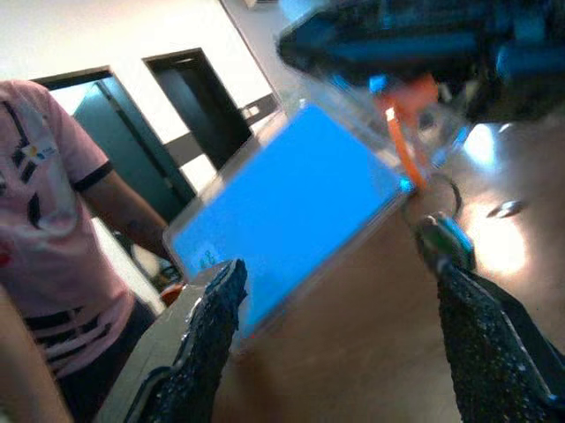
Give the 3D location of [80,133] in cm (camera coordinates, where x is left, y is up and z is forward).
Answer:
(42.3, 15.8, 72.9)

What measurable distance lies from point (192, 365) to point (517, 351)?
0.208 feet

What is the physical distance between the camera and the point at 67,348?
0.710m

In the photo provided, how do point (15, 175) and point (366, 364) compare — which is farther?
point (15, 175)

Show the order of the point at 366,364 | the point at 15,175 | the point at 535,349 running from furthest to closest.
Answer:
the point at 15,175 > the point at 366,364 > the point at 535,349

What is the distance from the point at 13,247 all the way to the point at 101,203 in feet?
0.588

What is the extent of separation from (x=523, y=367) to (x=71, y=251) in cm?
77.9

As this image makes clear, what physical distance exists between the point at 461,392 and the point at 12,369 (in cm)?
57.5

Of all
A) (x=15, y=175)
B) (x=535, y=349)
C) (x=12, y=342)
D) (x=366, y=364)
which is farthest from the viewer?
(x=15, y=175)

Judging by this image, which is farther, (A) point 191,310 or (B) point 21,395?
(B) point 21,395

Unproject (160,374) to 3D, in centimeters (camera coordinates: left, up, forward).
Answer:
(2.3, -3.0, 6.5)

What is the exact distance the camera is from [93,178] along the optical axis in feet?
2.373

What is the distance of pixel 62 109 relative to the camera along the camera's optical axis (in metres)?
0.718

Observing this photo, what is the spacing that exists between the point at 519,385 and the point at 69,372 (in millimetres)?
869

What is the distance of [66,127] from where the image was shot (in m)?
0.702

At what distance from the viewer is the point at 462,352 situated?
8.8 cm

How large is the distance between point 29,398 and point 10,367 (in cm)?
4.8

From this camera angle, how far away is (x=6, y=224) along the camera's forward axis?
59.7 centimetres

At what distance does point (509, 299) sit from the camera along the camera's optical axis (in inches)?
3.10

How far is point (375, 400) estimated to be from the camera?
0.329m

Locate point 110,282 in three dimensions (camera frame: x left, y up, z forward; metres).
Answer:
(0.390, -0.161, 0.790)

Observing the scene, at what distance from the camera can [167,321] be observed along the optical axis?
8.0 cm

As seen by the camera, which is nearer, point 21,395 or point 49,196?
point 21,395
